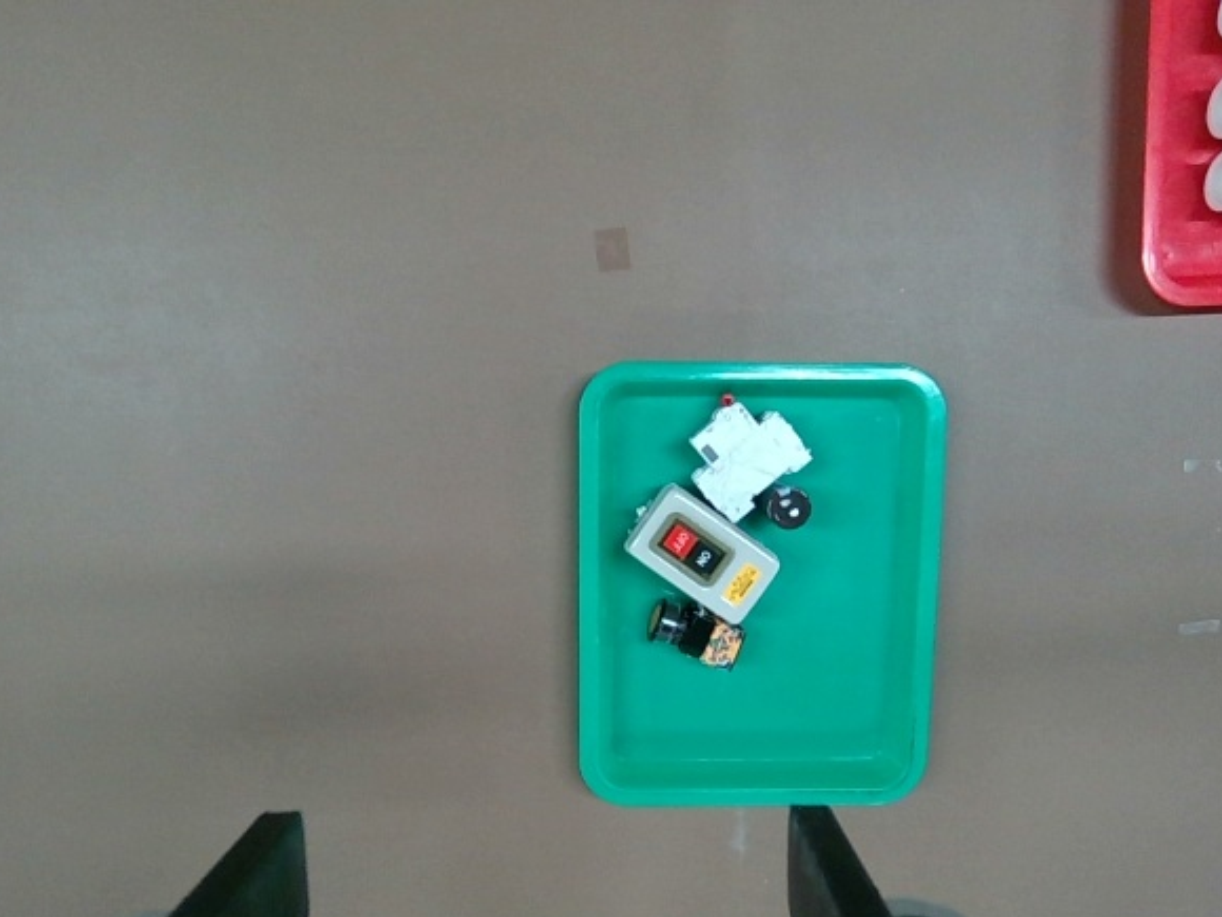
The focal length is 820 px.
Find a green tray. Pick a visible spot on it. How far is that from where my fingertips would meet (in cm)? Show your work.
Where the fingertips would meet: at (551, 824), depth ~ 16.4 cm
Green tray: at (818, 717), depth ~ 63.1 cm
Ahead = object depth - fingertip depth = 63.1 - 16.4 = 46.7 cm
Right of the fingertips ~ 17.7 cm
Down from the fingertips ~ 9.4 cm
Total distance = sqrt(ahead**2 + right**2 + down**2) = sqrt(46.7**2 + 17.7**2 + 9.4**2) = 50.8 cm
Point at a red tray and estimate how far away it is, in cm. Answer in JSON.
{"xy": [1208, 258], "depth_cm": 59.2}
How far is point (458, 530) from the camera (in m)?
0.613
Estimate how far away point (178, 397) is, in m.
0.599
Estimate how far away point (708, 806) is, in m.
0.641
